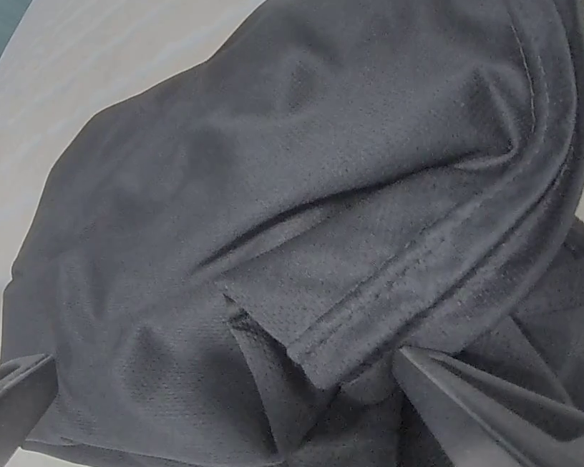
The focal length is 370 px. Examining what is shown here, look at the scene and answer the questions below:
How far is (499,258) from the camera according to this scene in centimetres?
9.6

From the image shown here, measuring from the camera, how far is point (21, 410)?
69 millimetres

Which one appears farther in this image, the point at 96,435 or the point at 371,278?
the point at 96,435

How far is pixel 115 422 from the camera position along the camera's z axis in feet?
0.422

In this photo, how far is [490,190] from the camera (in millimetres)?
100

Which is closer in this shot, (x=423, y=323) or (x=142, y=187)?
(x=423, y=323)

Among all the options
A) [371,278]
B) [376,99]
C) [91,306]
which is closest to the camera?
[371,278]

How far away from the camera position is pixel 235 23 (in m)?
0.213

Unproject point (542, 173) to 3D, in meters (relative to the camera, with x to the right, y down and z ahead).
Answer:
(0.071, -0.014, 0.096)

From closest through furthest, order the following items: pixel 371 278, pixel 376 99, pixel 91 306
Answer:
pixel 371 278 → pixel 376 99 → pixel 91 306

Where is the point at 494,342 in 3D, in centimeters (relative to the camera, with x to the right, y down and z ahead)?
(5.4, 3.0, 9.6)

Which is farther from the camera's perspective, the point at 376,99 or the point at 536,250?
the point at 376,99

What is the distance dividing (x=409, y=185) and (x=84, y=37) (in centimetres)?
42.5

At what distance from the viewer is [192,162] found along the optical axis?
0.155 meters

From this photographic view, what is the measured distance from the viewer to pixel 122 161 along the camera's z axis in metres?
0.185

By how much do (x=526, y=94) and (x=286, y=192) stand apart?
85 mm

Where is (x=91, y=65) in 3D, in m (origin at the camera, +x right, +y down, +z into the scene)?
(-0.197, -0.167, 0.311)

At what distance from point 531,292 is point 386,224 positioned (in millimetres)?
45

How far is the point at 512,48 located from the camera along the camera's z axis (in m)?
0.108

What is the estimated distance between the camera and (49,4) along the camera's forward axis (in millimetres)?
562

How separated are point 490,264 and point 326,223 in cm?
4.6

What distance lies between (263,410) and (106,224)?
0.389 ft

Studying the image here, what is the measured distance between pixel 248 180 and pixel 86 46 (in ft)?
1.135
